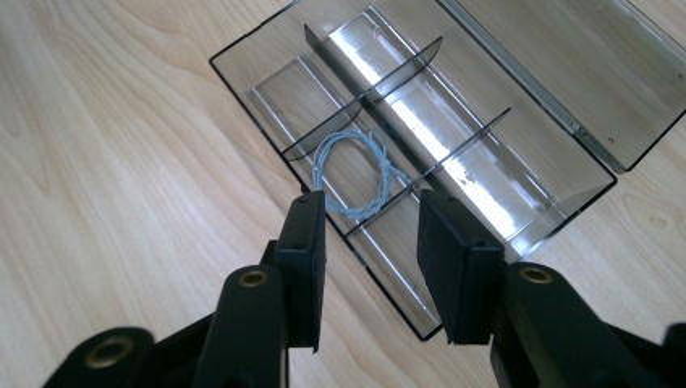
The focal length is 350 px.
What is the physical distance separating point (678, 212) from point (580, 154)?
9.3 centimetres

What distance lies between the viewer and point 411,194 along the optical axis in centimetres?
21.7

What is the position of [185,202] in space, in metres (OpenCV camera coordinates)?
(-0.099, 0.006, 0.222)

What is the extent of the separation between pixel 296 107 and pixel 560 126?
15.3 centimetres

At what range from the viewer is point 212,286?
0.211 meters

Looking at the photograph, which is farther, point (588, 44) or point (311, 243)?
point (588, 44)

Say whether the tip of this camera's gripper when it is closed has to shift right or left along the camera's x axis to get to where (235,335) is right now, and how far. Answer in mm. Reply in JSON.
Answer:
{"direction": "left", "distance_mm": 25}

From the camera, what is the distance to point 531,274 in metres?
0.069

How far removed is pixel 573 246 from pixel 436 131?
107 millimetres

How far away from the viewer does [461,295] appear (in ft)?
0.240

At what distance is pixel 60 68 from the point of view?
0.246 meters

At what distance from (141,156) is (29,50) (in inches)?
4.78

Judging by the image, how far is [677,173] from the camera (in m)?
0.215

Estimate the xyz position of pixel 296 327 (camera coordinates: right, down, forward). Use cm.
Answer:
(-1.0, 2.8, 7.5)

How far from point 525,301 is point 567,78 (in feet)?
0.743

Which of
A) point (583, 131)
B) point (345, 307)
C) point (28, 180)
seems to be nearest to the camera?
point (583, 131)

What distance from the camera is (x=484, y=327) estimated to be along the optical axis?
0.074 m

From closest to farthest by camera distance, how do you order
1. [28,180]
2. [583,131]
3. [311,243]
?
[311,243], [583,131], [28,180]

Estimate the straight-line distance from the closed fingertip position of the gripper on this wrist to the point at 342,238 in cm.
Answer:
10.1

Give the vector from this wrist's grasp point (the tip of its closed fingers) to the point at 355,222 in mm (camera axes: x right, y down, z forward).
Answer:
(-1, 11, 103)

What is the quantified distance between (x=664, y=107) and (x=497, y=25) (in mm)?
118

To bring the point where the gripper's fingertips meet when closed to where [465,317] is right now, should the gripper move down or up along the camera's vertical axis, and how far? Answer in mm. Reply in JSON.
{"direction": "down", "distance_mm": 20}

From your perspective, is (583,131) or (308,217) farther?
(583,131)

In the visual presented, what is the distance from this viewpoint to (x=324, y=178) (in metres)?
0.221

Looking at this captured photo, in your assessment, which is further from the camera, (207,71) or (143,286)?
(207,71)

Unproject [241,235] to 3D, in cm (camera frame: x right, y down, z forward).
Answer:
(-6.2, 2.6, 21.6)

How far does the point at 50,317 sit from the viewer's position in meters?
0.211
